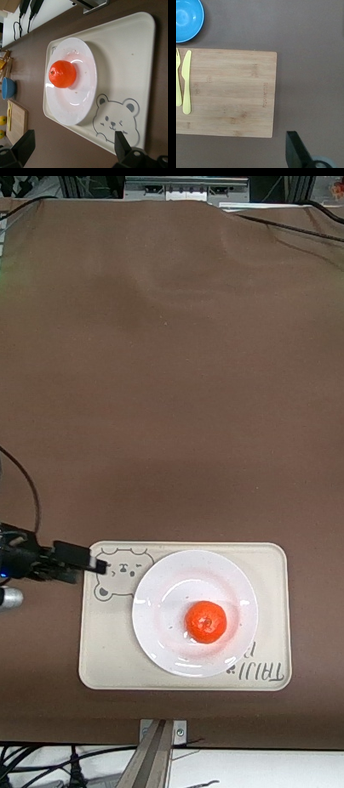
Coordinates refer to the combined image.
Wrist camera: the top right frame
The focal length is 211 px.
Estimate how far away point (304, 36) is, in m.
0.57
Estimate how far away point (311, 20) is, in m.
0.57
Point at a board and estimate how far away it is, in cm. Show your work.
Position in the image: (214, 92)
Edge pixels: (209, 135), (214, 49)
Apparent span = sqrt((214 - 209)^2 + (135 - 49)^2) = 86 px
Actual span ≈ 23.8 cm
Depth = focal length * actual span / apparent span = 211 * 23.8 / 86 = 58.4 cm
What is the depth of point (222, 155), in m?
0.59
